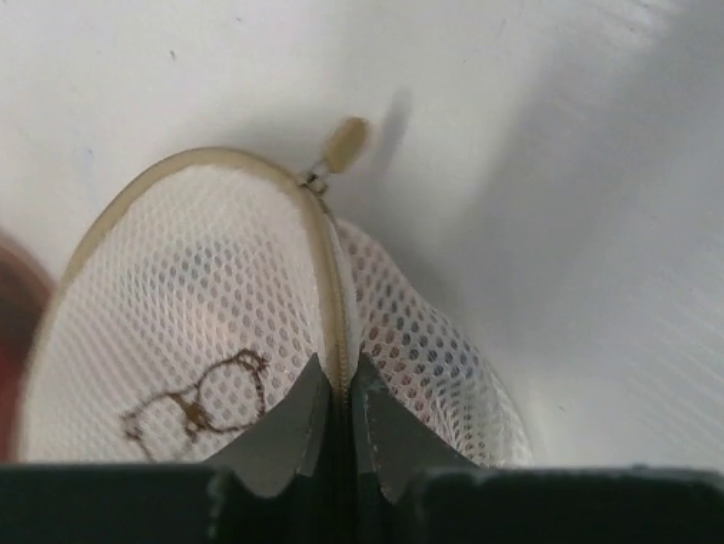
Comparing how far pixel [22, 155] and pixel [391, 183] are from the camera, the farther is pixel [22, 155].
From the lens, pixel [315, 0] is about 6.6 inches away.
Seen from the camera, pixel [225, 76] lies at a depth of 7.7 inches.
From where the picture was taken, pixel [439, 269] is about 7.2 inches away.
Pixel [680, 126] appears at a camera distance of 5.3 inches.
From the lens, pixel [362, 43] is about 6.5 inches away.
